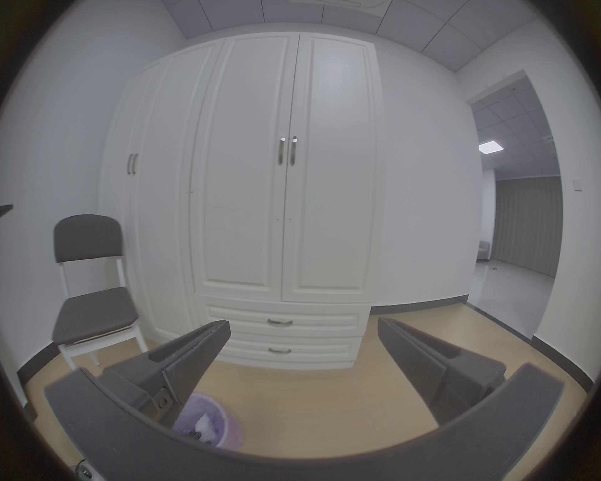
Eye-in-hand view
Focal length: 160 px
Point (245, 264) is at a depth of 24.8 inches.
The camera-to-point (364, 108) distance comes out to 21.1 inches.
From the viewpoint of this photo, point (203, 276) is 25.0 inches away.
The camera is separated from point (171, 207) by 22.9 inches.
